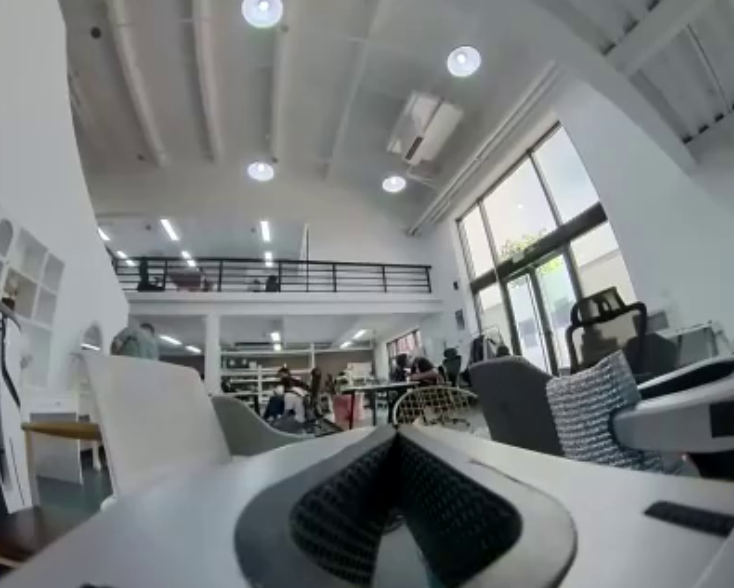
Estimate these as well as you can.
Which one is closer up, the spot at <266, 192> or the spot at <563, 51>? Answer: I'd say the spot at <563, 51>.
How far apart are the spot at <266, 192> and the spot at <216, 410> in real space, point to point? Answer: It comes to 5223 mm.
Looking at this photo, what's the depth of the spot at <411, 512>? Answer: The depth is 92 mm.
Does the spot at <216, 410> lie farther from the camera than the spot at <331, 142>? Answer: no
